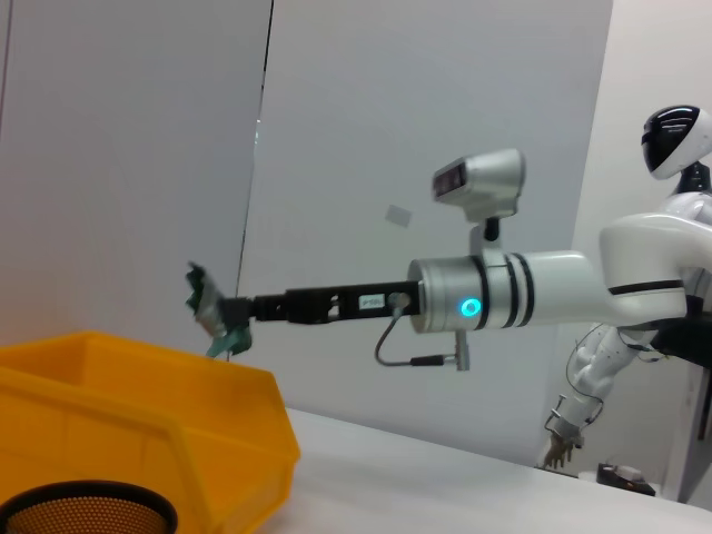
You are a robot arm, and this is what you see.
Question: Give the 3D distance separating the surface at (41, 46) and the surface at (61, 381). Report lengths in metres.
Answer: 0.269

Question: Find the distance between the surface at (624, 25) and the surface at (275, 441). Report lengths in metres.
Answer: 2.101

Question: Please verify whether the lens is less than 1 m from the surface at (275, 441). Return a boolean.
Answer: True

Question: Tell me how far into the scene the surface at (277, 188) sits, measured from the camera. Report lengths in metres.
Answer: 0.857

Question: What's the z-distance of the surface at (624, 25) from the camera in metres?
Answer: 2.188

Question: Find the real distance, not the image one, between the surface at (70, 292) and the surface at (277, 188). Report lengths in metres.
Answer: 0.332

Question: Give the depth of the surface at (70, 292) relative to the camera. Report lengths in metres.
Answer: 0.586

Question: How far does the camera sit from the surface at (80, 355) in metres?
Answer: 0.595

